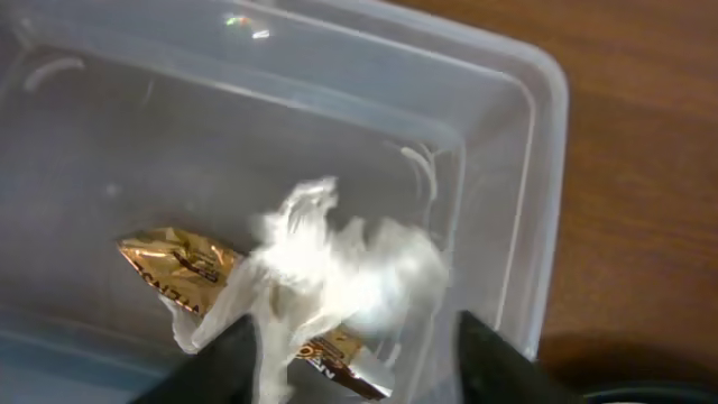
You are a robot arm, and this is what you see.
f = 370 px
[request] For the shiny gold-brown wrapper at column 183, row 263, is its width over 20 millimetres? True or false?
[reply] true
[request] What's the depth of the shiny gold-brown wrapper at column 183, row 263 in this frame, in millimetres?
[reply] 201
